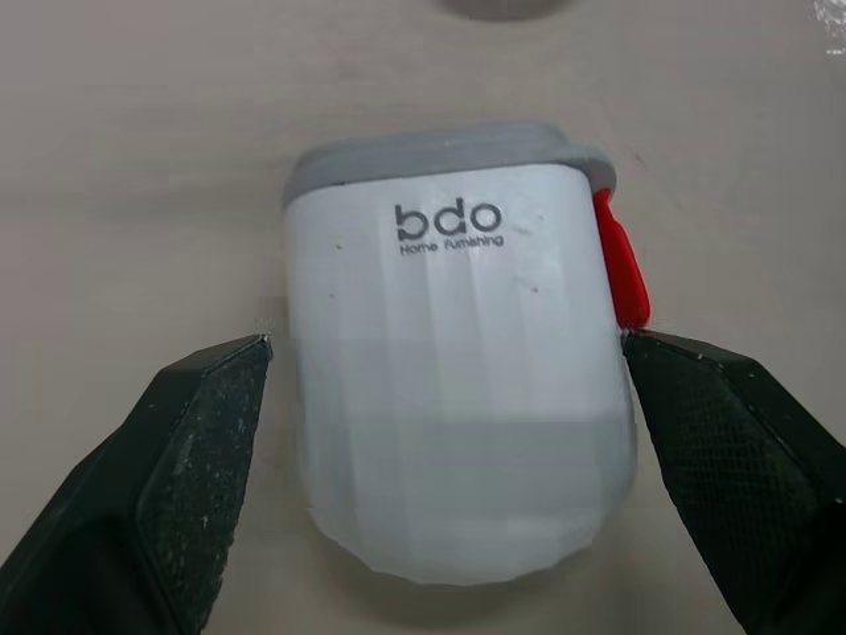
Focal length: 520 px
For my lab report, what is the width of the case located at (455, 384)? I need it in inches. A rough figure will do. Around 2 inches
If I'm looking through this camera, how far away is the case located at (455, 384)? I need it in inches. A rough figure will do. Around 3 inches
